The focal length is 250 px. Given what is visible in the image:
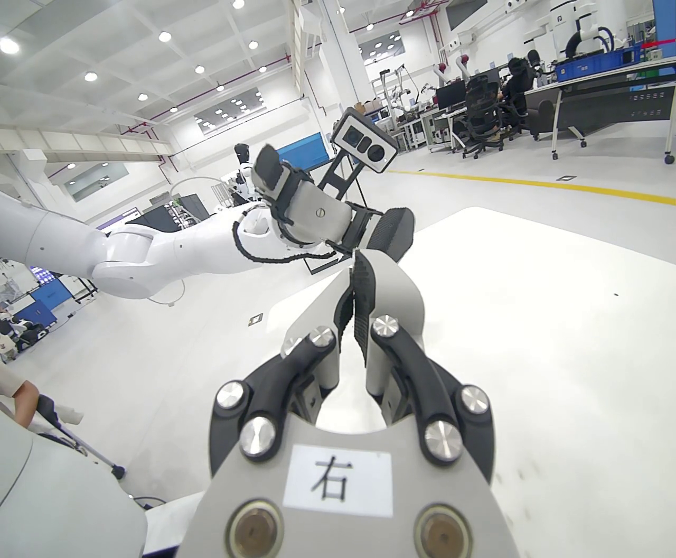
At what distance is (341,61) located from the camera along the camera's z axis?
3972 mm

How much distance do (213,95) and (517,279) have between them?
6565 millimetres

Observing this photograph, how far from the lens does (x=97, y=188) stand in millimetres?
4799

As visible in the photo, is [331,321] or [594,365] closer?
[331,321]

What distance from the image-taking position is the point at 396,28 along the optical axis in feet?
16.301

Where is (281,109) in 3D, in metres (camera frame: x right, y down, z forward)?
(-1.169, -3.339, 5.397)

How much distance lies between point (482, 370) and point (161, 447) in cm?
183.7

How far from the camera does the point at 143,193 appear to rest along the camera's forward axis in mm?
5092

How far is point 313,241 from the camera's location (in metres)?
0.252

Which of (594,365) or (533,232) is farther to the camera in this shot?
(533,232)

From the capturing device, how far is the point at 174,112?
506.6 cm

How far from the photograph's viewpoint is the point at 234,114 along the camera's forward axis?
5.319m

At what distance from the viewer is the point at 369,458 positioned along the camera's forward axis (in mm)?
55

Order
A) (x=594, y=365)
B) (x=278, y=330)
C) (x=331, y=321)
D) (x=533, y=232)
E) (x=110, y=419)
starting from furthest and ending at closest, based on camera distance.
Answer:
(x=110, y=419) > (x=278, y=330) > (x=533, y=232) > (x=594, y=365) > (x=331, y=321)

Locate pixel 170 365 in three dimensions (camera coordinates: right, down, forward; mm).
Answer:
(-1372, 841, 2054)

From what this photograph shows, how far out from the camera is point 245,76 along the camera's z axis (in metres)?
5.136

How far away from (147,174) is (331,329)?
6.597 metres

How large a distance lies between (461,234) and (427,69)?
6.416 metres

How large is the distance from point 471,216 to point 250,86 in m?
6.252

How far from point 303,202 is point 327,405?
0.266 m

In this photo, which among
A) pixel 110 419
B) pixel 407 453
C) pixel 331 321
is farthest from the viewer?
pixel 110 419

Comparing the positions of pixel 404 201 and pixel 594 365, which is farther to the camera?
pixel 404 201

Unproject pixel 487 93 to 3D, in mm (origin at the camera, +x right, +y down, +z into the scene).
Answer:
(1877, -2115, 3027)
